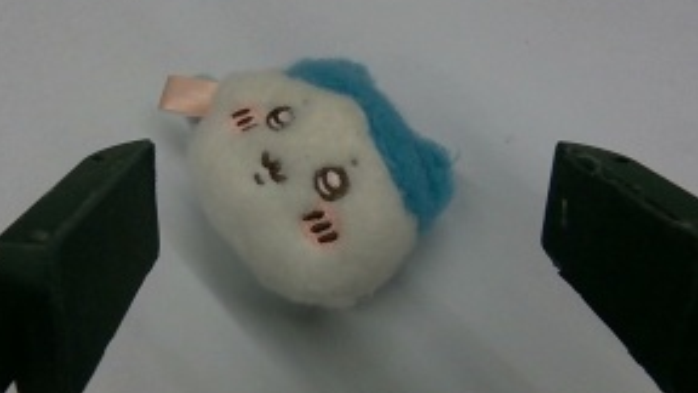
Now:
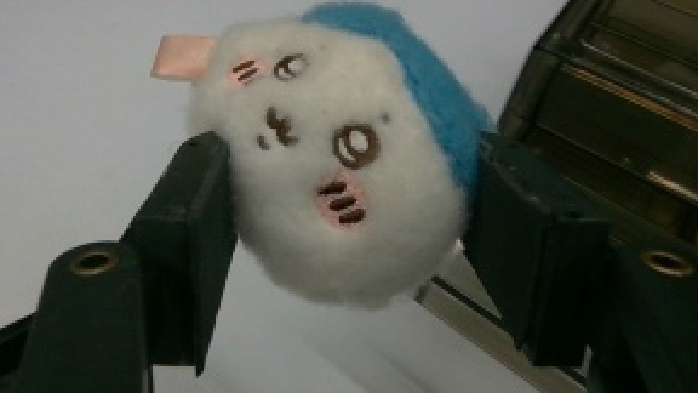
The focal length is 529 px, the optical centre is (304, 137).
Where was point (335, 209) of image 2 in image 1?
moved
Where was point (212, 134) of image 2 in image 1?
on the gripper
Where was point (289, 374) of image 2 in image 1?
out of view
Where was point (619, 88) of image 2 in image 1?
out of view
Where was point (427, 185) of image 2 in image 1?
moved
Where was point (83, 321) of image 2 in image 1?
on the gripper
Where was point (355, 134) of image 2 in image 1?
moved
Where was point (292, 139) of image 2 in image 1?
moved
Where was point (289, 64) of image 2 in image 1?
moved
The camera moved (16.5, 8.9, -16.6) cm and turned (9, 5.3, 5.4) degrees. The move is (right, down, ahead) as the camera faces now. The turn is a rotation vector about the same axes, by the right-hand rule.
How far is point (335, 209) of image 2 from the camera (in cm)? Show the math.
Same point in image 1: it moved, so can't triangulate
Estimated depth ≈ 7.4 cm
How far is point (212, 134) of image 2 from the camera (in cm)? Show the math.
Same point in image 1: it moves with the camera, so can't triangulate
Estimated depth ≈ 8.4 cm
